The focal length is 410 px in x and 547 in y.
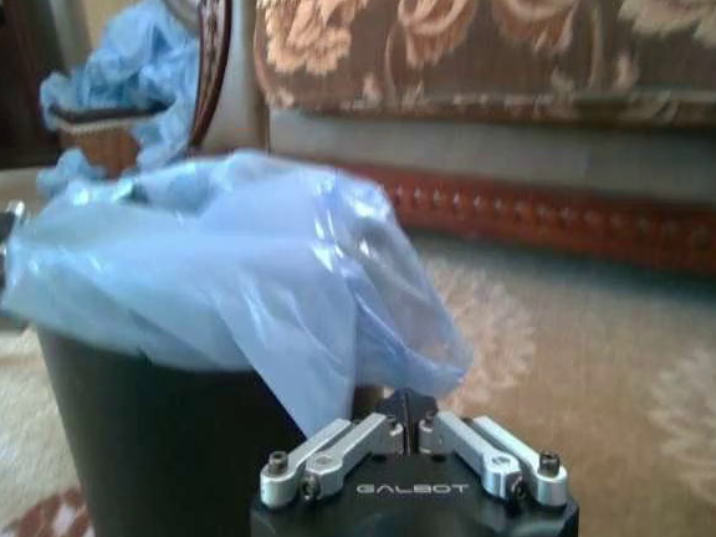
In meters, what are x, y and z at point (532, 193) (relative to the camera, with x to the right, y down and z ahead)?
(0.314, -0.102, 0.712)

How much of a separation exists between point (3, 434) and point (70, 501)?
0.175 meters

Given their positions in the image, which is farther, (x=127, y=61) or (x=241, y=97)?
(x=127, y=61)

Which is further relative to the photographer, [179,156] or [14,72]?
[14,72]

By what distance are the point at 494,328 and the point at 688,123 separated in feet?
1.216

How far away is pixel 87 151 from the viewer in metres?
1.341

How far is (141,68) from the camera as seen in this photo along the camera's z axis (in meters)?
1.375

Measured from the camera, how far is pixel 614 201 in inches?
25.96

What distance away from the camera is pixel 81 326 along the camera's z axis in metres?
0.205

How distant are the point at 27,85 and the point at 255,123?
1550 mm

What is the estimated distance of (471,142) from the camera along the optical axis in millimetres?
740

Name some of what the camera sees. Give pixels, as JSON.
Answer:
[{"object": "garbage bag", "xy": [251, 267]}]

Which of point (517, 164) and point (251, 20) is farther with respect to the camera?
point (251, 20)

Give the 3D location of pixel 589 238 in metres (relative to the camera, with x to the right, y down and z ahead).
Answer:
(0.402, -0.040, 0.680)

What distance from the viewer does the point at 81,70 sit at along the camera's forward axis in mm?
1442

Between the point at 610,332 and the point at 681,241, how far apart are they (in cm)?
15.8

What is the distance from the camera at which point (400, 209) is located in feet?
2.769

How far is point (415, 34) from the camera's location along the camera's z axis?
0.669 metres
